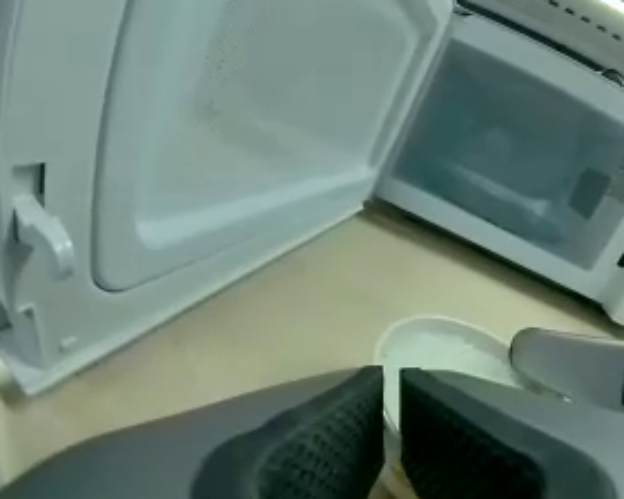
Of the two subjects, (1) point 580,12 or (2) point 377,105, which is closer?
(2) point 377,105

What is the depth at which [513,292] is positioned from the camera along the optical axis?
0.32m

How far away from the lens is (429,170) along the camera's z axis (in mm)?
365

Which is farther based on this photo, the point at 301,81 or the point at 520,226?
the point at 520,226

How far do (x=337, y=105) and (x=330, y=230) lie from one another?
13.1 centimetres

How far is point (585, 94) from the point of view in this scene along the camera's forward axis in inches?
10.14

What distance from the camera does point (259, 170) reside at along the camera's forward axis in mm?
178

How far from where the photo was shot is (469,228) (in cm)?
36.3

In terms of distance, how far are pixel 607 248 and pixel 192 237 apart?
1.392 ft

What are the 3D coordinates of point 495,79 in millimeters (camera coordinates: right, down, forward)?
(193, -184, 297)

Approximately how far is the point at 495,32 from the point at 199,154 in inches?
13.16

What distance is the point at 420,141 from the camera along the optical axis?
356mm

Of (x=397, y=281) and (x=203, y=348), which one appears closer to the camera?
(x=203, y=348)

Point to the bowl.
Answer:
(446, 350)

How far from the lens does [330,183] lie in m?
0.27

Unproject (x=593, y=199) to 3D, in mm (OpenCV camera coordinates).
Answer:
(316, -50, 295)

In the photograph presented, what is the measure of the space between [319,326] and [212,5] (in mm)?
175

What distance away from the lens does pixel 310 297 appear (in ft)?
0.76
